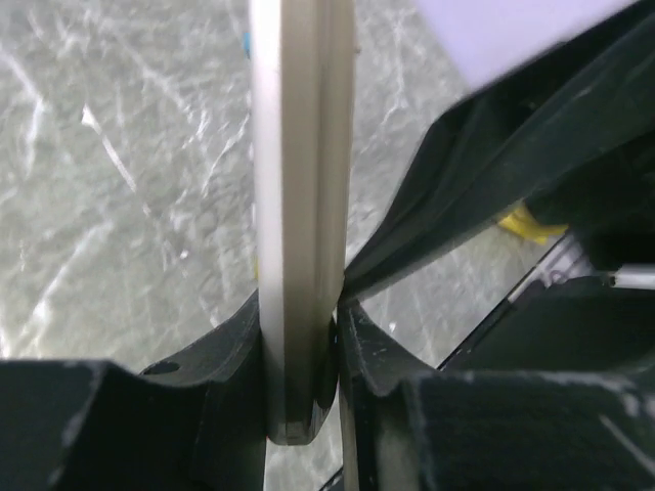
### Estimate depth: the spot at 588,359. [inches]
4.5 in

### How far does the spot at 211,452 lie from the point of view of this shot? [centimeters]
6.3 cm

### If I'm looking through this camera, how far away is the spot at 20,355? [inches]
11.9 in

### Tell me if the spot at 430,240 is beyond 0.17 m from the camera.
no

